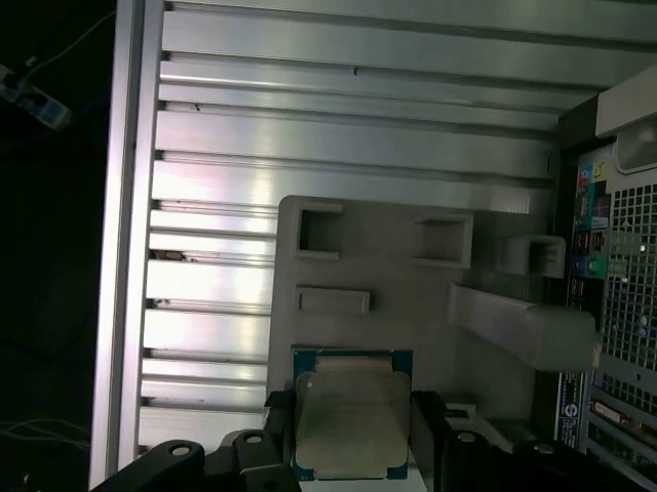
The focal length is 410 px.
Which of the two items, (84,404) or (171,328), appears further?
(84,404)

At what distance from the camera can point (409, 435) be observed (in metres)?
0.148

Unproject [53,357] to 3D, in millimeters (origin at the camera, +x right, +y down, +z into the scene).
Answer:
(-758, 293, 1108)

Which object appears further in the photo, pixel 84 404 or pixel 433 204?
pixel 84 404

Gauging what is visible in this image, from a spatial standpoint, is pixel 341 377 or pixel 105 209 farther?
pixel 105 209

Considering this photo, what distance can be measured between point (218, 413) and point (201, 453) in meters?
0.248

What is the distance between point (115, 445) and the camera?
323 mm

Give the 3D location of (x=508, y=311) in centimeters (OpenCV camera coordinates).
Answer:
(9.8, 3.3, 22.0)

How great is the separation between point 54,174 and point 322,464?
123.8 cm

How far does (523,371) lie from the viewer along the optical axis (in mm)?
326

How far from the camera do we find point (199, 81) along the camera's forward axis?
321 mm

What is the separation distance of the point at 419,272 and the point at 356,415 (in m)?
0.192

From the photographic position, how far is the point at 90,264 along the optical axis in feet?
3.622

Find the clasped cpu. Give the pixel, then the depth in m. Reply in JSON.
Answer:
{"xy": [351, 405], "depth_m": 0.145}

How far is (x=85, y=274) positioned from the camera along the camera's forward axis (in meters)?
1.104

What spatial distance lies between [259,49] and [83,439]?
1.221 meters

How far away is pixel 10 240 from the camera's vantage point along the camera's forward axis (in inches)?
43.00

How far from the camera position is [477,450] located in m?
0.105
